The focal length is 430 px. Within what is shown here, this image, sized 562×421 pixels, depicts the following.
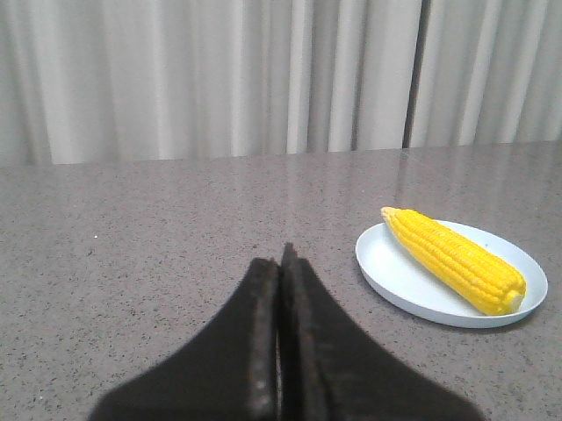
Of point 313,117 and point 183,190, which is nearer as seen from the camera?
point 183,190

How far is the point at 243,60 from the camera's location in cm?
74.2

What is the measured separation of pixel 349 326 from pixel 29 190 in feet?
2.209

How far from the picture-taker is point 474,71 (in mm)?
857

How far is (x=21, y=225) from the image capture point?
0.535 metres

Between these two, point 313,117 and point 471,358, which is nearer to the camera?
point 471,358

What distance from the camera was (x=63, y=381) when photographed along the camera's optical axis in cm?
31.5

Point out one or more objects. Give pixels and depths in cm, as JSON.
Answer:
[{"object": "plate", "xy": [391, 273], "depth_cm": 45.0}, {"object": "corn", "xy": [452, 260], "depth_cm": 41.4}]

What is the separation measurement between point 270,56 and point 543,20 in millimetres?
540

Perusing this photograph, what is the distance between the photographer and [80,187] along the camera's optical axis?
65.2 cm

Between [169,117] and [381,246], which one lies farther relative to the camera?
[169,117]

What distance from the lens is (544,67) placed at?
0.901 metres

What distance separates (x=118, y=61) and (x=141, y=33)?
2.43 inches

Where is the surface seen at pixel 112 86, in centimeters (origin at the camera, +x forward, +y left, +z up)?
(73.3, 28.6, 17.7)

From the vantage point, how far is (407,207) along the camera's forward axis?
24.03 inches

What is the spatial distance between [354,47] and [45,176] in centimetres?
57.1

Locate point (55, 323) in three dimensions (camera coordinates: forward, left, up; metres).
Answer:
(0.373, 0.194, -0.114)

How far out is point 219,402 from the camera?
57mm
